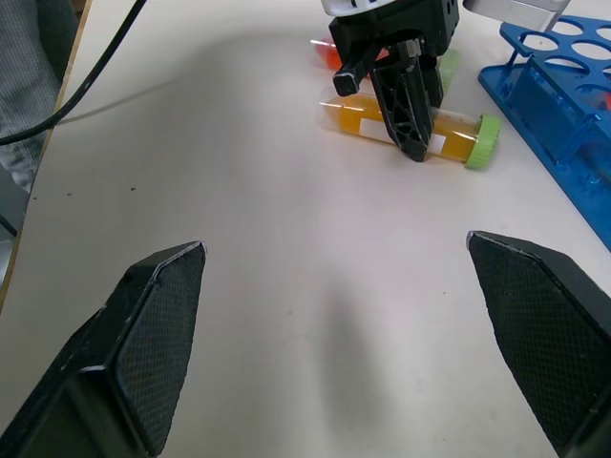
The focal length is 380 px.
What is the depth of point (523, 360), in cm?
7.7
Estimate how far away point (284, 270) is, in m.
0.191
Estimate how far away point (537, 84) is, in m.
0.249
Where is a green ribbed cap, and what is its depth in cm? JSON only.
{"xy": [487, 142], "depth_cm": 22.9}
